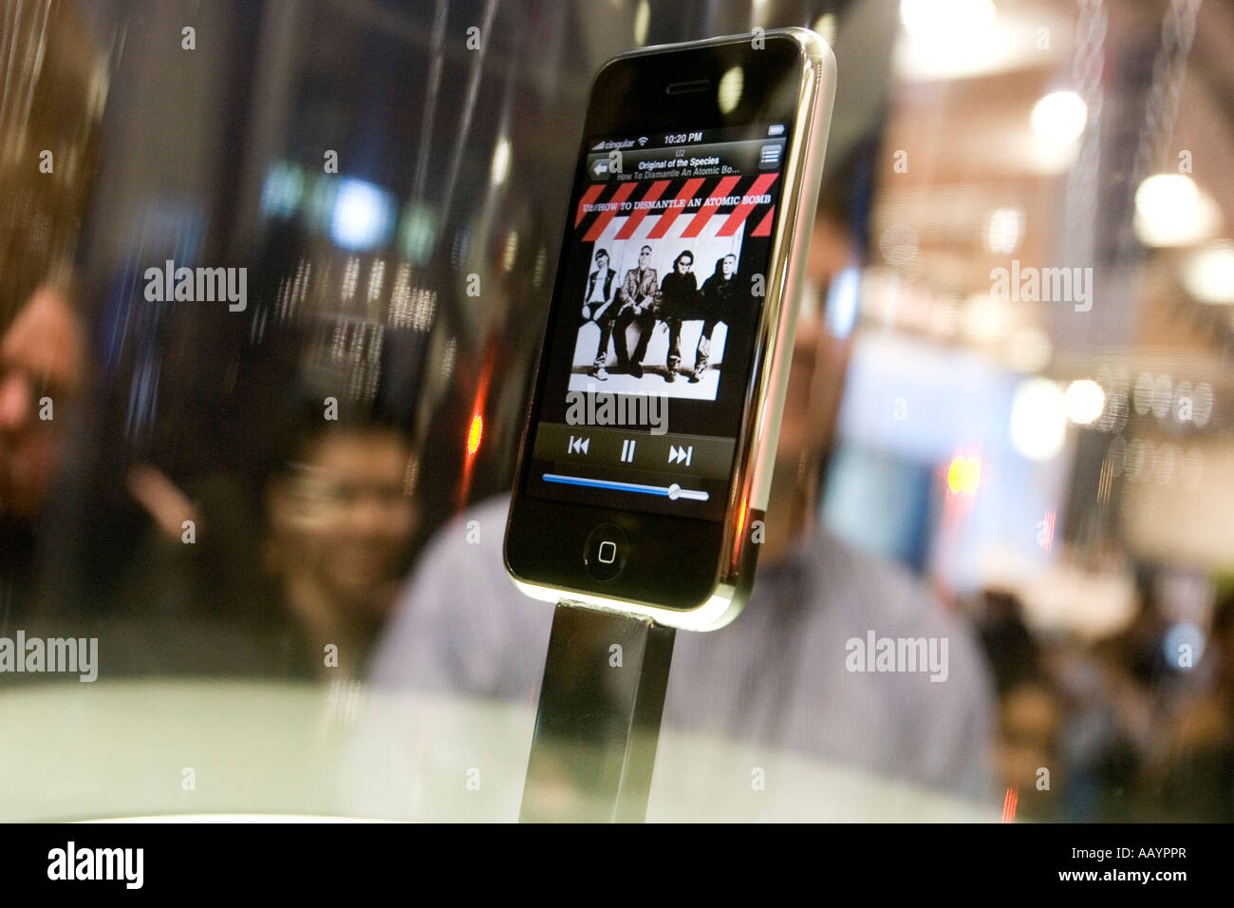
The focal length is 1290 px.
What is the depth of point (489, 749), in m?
1.021
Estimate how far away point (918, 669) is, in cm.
100.4
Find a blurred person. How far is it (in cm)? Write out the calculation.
Position in the image: (751, 652)
Endpoints: (400, 598), (973, 643)
Size in pixels = √((973 − 400)² + (643 − 598)²) = 575 px
Actual size ≈ 46.0 cm
Distance = focal length × actual size / size in pixels = 1290 × 46.0 / 575 = 103.2 cm
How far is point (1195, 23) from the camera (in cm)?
98.0
